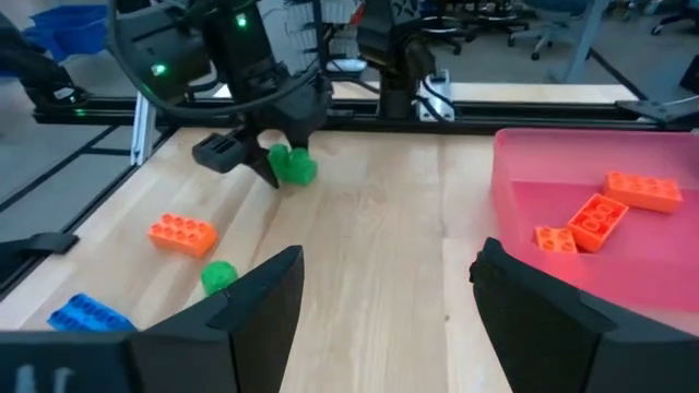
If the image's left-right axis were reversed, which side of the green block @ 220,273 would the blue block @ 83,316 be on: right or left?
A) left
B) right
B
Would the NumPy slice img[:, :img.shape[1] // 2] include the green block @ 220,273?
A) no
B) yes
B
If the photo were a map with north at the top, would the orange block @ 180,234 be south of the blue block @ 83,316?
A) no
B) yes
A
